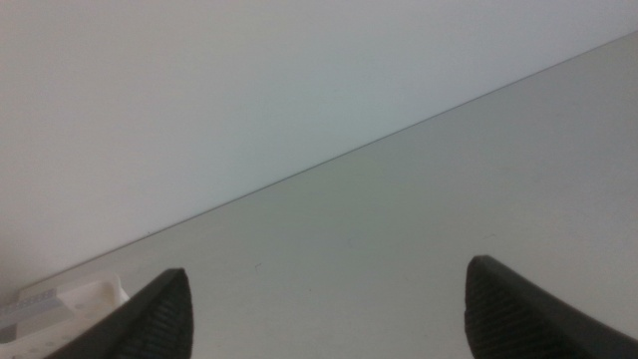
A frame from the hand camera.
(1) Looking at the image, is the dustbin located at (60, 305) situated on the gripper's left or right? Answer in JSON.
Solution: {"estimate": "left"}
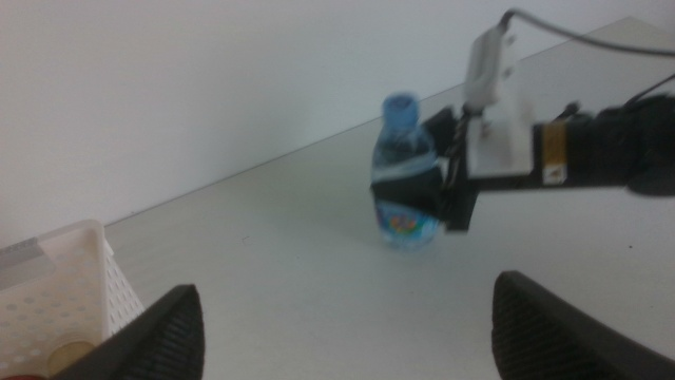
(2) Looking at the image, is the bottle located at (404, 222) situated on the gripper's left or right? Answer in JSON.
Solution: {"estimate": "right"}
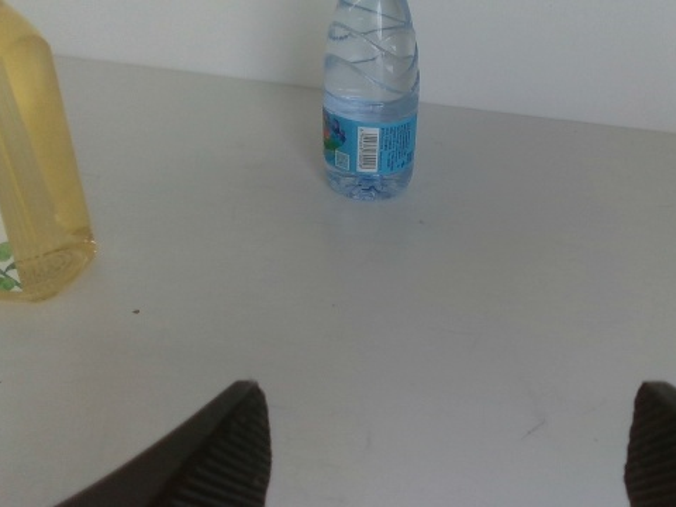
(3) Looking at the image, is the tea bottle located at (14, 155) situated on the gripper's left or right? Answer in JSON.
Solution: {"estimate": "left"}
